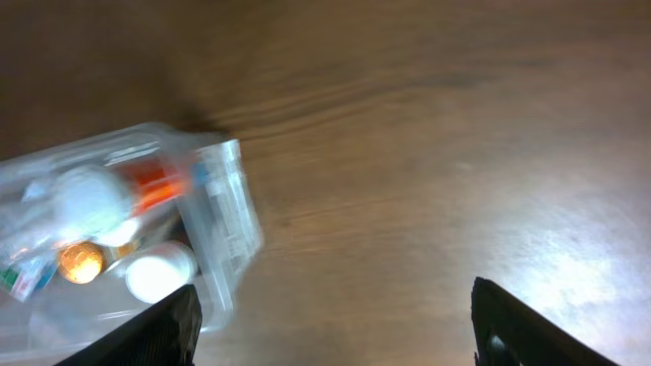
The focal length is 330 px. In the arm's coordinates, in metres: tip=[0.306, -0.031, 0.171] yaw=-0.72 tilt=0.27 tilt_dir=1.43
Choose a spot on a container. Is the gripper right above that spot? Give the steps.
Container: pixel (51, 324)
Going straight down, the gripper lands at: (356, 180)
Error right in the picture: about -0.334 m
Error up in the picture: about -0.177 m
Picture right, in the arm's axes = (cos(yaw), sin(yaw)) = (cos(-0.72), sin(-0.72)) = (0.752, -0.659)
Picture up, in the arm's axes = (-sin(yaw), cos(yaw)) = (0.659, 0.752)
Move = error right * picture right + error up * picture up = -0.334 * (0.752, -0.659) + (-0.177) * (0.659, 0.752) = (-0.368, 0.087) m
Target = tip + move = (0.306, -0.031) + (-0.368, 0.087) = (-0.062, 0.056) m
Distance to move = sqrt((-0.368)^2 + 0.087^2) = 0.378 m
Lined up (within 0.02 m)? 0.378 >= 0.02, so no
